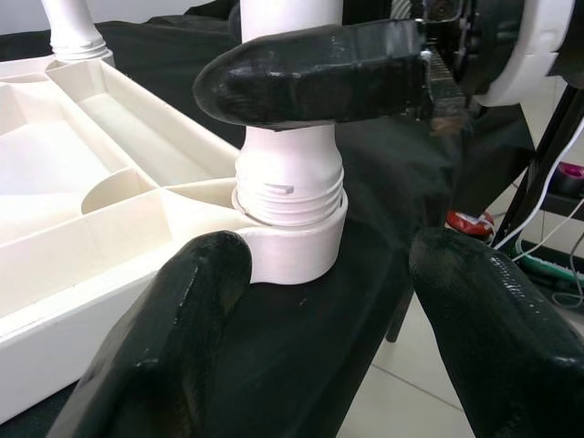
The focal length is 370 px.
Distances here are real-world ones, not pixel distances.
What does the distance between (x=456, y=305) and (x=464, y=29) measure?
7.3 centimetres

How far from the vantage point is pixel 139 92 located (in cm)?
27.2

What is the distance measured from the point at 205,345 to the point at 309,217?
0.090 m

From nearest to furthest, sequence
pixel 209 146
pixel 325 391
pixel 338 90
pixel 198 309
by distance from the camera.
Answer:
pixel 198 309 < pixel 338 90 < pixel 325 391 < pixel 209 146

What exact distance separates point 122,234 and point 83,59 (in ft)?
0.855

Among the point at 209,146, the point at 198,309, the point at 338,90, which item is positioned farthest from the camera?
the point at 209,146

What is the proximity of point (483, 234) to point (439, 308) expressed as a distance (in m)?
1.071

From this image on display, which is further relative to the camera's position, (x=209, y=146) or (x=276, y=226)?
(x=209, y=146)

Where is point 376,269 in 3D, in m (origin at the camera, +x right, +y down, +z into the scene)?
(0.039, 0.026, 0.183)

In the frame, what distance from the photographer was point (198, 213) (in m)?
0.146

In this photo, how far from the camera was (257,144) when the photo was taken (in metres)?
0.139

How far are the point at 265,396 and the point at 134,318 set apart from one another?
0.280ft

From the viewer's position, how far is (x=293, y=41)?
0.097 metres

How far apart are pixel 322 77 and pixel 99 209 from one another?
104mm

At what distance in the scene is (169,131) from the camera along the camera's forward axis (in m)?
0.247

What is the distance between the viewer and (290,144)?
13.3cm

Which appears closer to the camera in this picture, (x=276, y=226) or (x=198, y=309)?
(x=198, y=309)

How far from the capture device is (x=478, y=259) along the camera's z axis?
7.3cm

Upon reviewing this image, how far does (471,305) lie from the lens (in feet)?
0.229

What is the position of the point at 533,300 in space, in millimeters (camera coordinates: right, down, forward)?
(40, 15, 63)

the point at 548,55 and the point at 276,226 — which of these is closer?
the point at 548,55

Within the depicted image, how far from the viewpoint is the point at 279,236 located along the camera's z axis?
0.493 ft

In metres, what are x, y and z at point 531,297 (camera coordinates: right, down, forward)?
(0.040, 0.014, 0.064)
